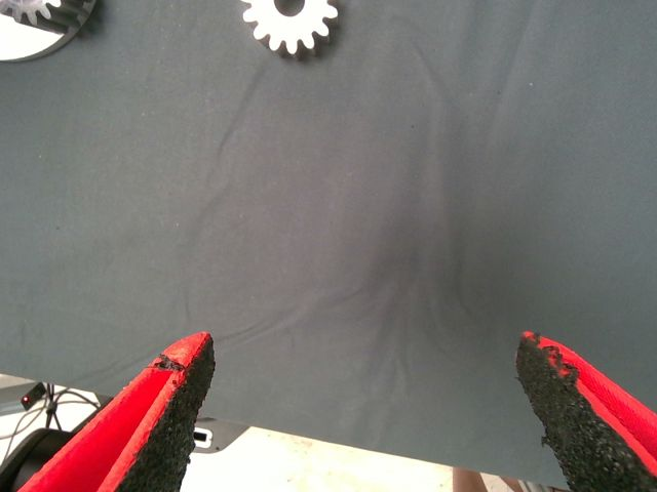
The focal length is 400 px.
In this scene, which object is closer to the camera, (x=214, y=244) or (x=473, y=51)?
(x=473, y=51)

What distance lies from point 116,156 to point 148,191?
2.9 centimetres

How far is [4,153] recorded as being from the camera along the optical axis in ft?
0.827

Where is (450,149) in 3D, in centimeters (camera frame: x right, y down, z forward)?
(7.3, -5.8, 24.8)

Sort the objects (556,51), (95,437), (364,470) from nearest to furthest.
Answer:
(95,437)
(556,51)
(364,470)

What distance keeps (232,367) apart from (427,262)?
0.541 ft

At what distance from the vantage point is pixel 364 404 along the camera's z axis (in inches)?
12.11

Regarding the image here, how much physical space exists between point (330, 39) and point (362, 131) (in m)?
0.056

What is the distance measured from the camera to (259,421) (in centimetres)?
31.4

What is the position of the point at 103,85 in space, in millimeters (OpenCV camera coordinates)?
(-142, -95, 239)

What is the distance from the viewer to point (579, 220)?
0.260 metres

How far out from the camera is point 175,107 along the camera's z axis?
24.2 cm

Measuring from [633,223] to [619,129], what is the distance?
0.065m

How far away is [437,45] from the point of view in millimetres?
230

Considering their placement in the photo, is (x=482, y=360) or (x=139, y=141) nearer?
(x=139, y=141)

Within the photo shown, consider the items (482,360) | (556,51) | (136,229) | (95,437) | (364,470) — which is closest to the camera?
(95,437)

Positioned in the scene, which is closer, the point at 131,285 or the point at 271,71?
the point at 271,71

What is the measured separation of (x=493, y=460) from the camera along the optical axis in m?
0.323

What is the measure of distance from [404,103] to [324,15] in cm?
7.0

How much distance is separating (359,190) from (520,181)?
0.342 feet

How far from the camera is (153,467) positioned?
68mm

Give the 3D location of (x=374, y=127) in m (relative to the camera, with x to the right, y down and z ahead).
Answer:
(0.025, -0.070, 0.245)

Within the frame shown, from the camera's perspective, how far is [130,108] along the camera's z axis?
243 mm
